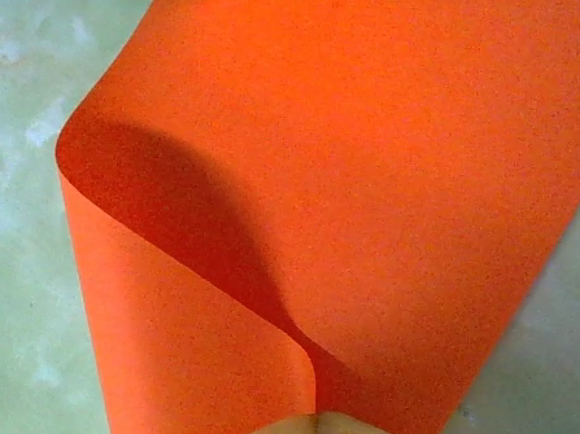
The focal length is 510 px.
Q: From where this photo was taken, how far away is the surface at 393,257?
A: Around 9.1 cm.
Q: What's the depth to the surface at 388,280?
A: 9.1 cm.
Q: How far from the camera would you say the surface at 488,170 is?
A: Looks like 8.6 cm.
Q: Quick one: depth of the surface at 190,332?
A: Roughly 10.4 cm from the viewpoint.
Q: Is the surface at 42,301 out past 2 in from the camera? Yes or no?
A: Yes
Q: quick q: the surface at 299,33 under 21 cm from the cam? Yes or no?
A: Yes
